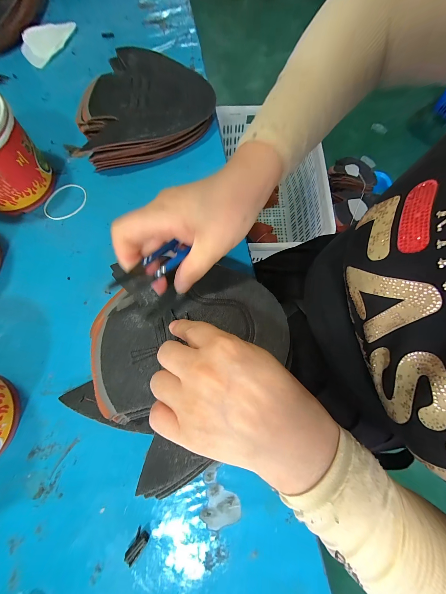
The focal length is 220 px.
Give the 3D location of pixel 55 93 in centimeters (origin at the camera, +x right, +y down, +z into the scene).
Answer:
(-27.9, -33.9, 36.4)

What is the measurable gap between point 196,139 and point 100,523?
461 mm

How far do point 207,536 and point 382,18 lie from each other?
46.3 centimetres

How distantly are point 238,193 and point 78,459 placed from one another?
28.8 centimetres

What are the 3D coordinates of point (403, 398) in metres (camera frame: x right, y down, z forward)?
(0.133, 0.076, 0.162)

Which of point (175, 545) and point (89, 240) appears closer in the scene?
point (175, 545)

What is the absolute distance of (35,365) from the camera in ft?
0.780

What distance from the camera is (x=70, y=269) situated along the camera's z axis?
0.888 ft

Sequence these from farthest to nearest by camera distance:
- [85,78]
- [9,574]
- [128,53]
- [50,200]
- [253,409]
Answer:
[85,78] → [128,53] → [50,200] → [9,574] → [253,409]

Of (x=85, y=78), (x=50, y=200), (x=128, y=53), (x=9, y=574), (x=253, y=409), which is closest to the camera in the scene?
(x=253, y=409)

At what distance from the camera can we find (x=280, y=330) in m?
0.216

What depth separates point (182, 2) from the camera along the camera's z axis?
0.431 metres

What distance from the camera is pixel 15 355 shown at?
0.782 ft

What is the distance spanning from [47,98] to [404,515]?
2.129ft

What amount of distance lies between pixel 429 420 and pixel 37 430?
13.46 inches

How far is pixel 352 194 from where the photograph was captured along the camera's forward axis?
0.856m

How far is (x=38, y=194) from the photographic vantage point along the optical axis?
0.285 m

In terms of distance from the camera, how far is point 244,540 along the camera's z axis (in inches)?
7.70

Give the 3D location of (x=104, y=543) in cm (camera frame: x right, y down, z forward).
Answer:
(-10.7, 22.1, 19.5)

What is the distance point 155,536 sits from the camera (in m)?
0.195

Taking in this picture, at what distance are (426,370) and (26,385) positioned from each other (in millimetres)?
361

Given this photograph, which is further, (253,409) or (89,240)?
(89,240)

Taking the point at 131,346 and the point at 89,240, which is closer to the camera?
the point at 131,346
